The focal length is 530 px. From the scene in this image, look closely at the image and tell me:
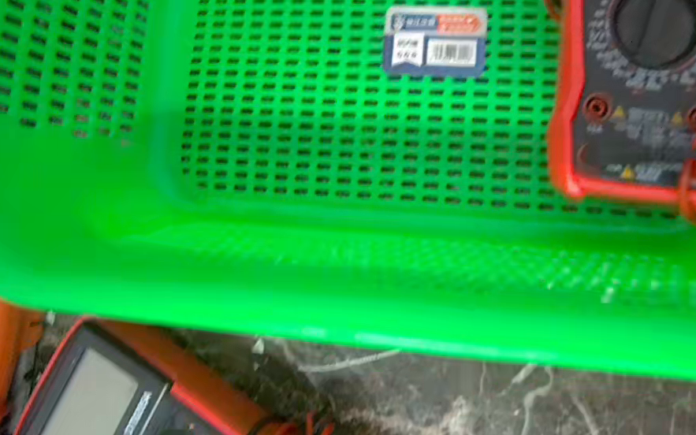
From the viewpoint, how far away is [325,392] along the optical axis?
29.0cm

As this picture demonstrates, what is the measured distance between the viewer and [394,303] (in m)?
0.183

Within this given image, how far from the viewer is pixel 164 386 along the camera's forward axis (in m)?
0.282

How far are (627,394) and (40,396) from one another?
289 millimetres

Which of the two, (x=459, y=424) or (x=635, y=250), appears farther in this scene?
(x=459, y=424)

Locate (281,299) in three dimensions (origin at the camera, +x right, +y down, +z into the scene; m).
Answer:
(-0.021, 0.026, 0.196)

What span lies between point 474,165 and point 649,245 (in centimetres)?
9.0

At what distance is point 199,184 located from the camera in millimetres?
310

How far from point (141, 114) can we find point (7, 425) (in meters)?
0.172

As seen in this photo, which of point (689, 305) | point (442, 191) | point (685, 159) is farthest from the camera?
point (442, 191)

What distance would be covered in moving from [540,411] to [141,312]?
0.592 ft

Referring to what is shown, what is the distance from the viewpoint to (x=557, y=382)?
252mm

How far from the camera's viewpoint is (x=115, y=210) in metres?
0.278

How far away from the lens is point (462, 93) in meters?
0.266

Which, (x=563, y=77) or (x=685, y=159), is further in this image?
(x=563, y=77)

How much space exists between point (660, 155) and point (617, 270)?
4.6cm

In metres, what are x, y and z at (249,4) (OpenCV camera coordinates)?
(-0.054, -0.113, 0.302)

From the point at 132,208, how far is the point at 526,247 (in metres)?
0.195

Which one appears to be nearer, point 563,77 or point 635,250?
point 563,77

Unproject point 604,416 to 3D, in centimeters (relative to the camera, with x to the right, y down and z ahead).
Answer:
(12.2, 8.8, 24.5)

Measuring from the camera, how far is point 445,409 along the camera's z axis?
26.9cm

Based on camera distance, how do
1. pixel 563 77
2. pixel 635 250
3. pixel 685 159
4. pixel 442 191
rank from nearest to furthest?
pixel 685 159, pixel 563 77, pixel 635 250, pixel 442 191

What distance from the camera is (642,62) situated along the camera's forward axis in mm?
191
